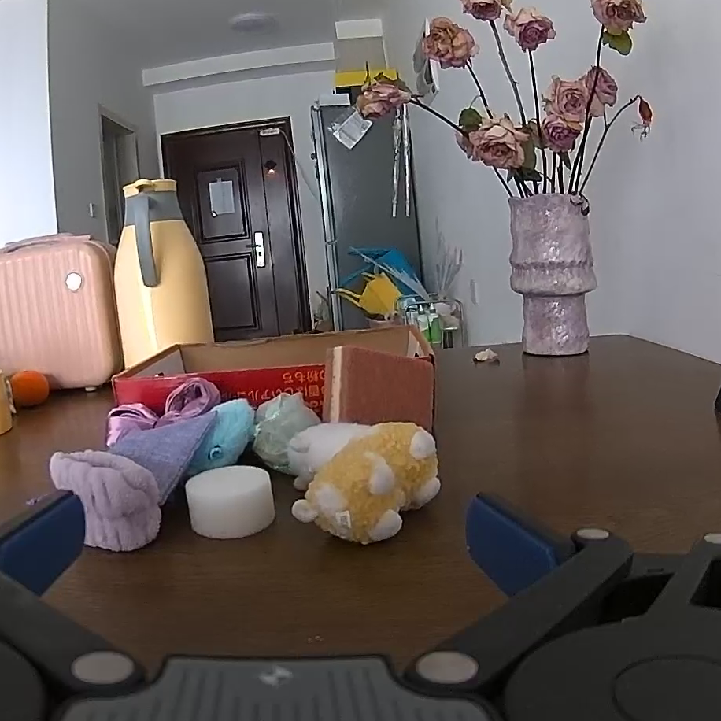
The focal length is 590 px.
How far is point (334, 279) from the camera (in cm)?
345.1
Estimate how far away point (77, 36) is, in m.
3.201
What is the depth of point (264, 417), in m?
0.477
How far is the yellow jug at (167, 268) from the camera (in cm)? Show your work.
Actual size: about 13.1 cm
Opposite edges: (115, 276), (203, 264)
Size in the image = sqrt((203 - 115)^2 + (276 - 264)^2) = 89 px
Depth = focal length * actual size / size in the image = 590 * 13.1 / 89 = 86.8 cm
